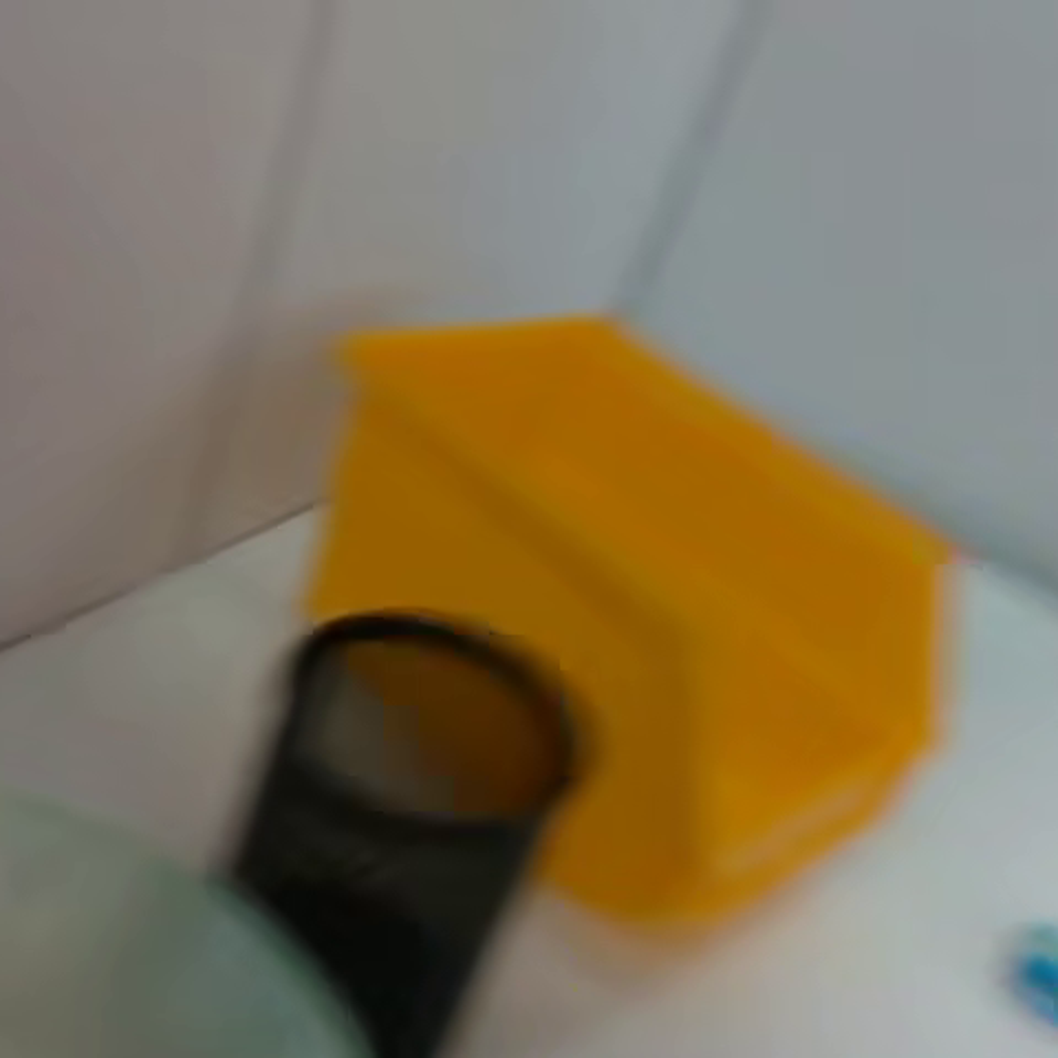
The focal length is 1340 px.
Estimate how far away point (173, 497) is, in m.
0.524
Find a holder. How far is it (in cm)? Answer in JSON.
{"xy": [413, 816], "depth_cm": 30.3}
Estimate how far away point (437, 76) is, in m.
0.540
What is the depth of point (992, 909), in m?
0.506
